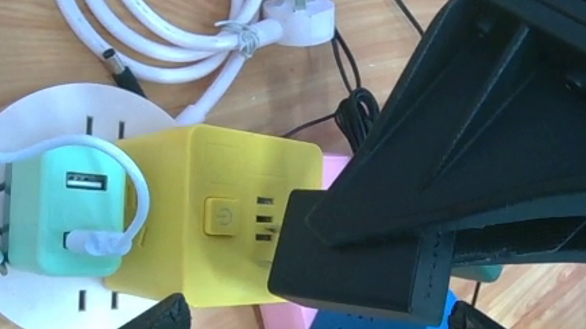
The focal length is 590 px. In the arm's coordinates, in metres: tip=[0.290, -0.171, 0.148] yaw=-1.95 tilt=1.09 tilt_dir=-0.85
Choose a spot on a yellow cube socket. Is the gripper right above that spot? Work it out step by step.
Yellow cube socket: at (222, 173)
Going straight down, the gripper lands at: (212, 289)
Error right in the image: about 0.001 m
Error up in the image: about 0.037 m
Image right, in the arm's axes = (cos(yaw), sin(yaw)) = (cos(-1.95), sin(-1.95)) = (-0.370, -0.929)
Image up, in the arm's axes = (-sin(yaw), cos(yaw)) = (0.929, -0.370)
Move = error right * image right + error up * image up = 0.001 * (-0.370, -0.929) + 0.037 * (0.929, -0.370) = (0.034, -0.015) m
New position = tip + move = (0.290, -0.171) + (0.034, -0.015) = (0.324, -0.186) m
Distance to move = sqrt(0.034^2 + (-0.015)^2) = 0.037 m
Lined up (within 0.02 m)? 0.037 >= 0.02, so no
